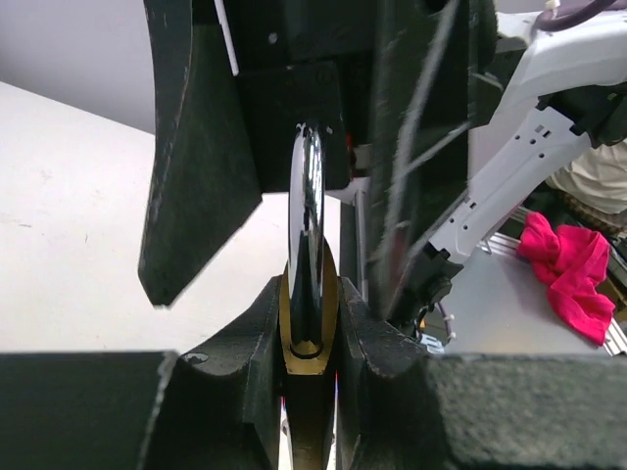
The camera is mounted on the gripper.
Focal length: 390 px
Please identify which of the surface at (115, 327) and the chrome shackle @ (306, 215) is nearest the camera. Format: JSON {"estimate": "chrome shackle @ (306, 215)"}
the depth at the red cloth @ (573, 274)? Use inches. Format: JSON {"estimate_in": 29.8}
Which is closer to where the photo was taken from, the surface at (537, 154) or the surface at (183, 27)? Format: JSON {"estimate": "surface at (183, 27)"}
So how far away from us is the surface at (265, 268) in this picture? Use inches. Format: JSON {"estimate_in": 22.0}
